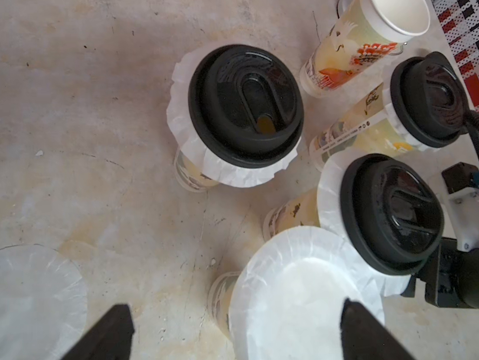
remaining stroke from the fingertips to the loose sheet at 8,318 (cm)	11.2
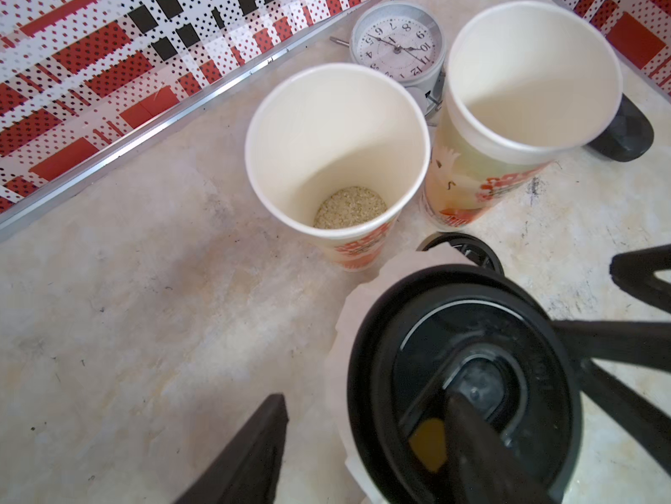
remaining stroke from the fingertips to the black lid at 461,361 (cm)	0.7
